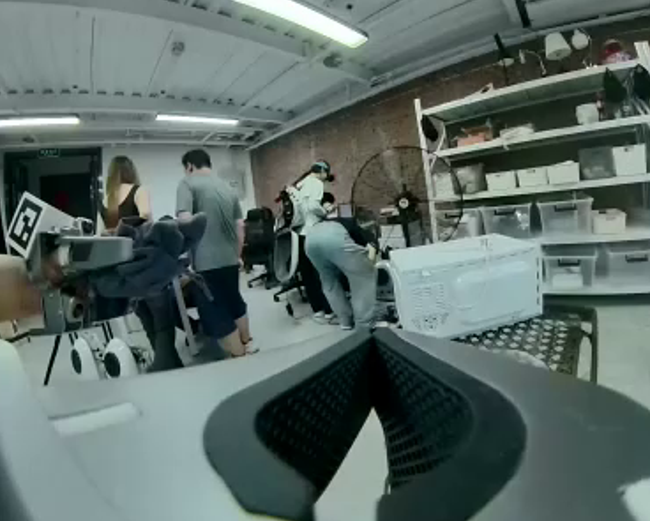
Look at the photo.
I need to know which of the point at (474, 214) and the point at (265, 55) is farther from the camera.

The point at (265, 55)

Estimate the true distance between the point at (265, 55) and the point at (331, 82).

1.17m

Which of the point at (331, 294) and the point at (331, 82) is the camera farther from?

The point at (331, 82)

